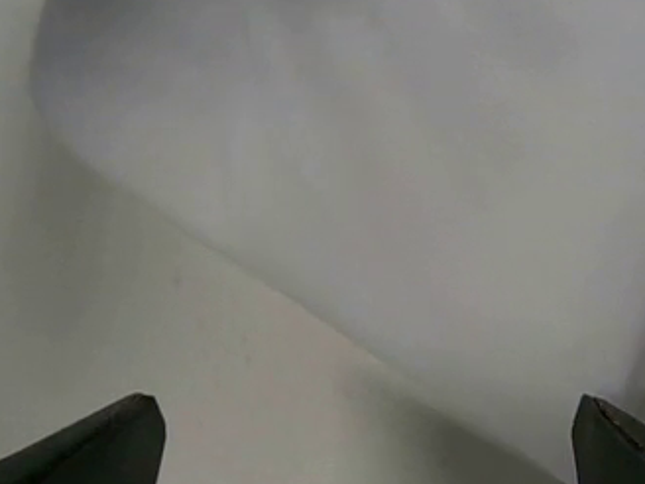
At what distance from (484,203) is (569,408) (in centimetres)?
5.2

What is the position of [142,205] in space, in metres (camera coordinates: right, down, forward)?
(-0.061, -0.012, 0.276)

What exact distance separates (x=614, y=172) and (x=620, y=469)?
7.0cm

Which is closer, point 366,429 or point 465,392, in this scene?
point 465,392

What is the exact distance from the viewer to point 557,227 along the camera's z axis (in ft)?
0.555

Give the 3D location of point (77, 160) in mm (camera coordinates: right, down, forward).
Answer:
(-90, -29, 301)

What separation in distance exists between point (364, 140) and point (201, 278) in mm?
81

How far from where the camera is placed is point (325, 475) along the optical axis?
224mm

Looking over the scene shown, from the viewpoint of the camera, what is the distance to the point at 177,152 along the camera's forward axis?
25.9 centimetres

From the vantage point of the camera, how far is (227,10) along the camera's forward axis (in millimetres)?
238

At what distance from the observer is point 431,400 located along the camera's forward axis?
0.196 m

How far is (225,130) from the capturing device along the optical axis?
0.243m

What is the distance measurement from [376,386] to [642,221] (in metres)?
0.086

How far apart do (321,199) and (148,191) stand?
3.16 inches

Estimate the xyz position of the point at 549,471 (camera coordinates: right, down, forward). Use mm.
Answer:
(54, 54, 174)

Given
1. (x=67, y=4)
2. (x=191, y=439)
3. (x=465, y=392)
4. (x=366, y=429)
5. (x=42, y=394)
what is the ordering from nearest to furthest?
(x=465, y=392), (x=366, y=429), (x=191, y=439), (x=67, y=4), (x=42, y=394)

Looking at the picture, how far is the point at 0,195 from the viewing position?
0.344m

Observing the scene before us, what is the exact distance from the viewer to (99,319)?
30.1 centimetres

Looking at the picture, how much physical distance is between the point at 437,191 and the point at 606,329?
5.4 centimetres

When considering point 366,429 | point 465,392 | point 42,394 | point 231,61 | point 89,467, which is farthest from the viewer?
point 42,394

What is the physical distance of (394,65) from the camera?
0.198m

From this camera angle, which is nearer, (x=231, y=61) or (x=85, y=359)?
(x=231, y=61)

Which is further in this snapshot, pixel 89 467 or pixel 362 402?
pixel 362 402
